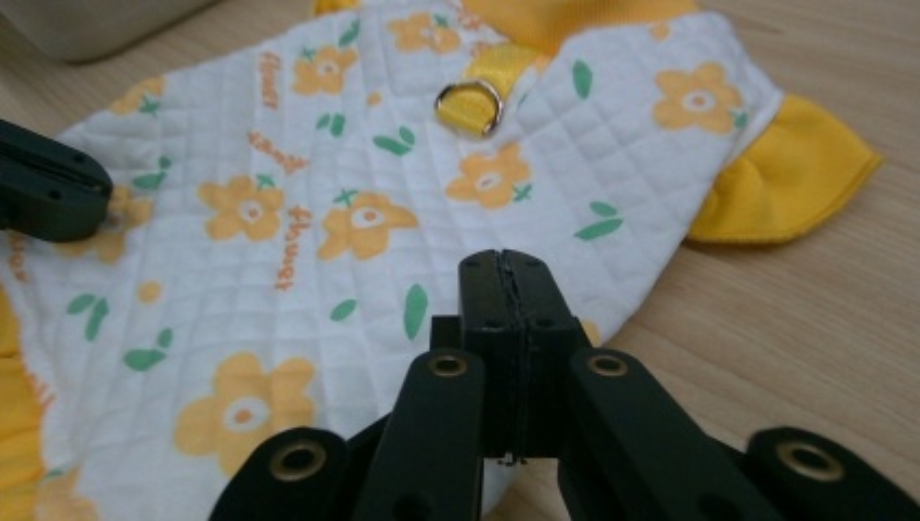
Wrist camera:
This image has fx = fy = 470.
(1) Depth to the yellow sleeve at (x=786, y=185), please. (in cm) Just the number.
Solution: 14.6
(2) Is the breadth of the yellow sleeve at (x=786, y=185) smaller than 1 cm?
Solution: No
